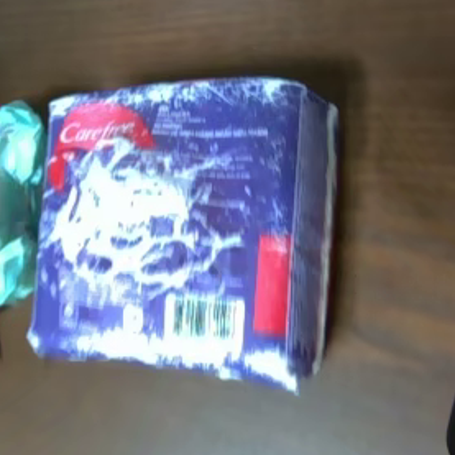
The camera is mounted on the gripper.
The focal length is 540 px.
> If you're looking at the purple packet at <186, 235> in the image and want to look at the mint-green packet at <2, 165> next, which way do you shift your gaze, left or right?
left
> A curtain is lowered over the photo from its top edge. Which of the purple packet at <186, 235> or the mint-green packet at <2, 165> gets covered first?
the mint-green packet
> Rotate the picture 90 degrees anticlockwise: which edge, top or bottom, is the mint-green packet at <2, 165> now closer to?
bottom
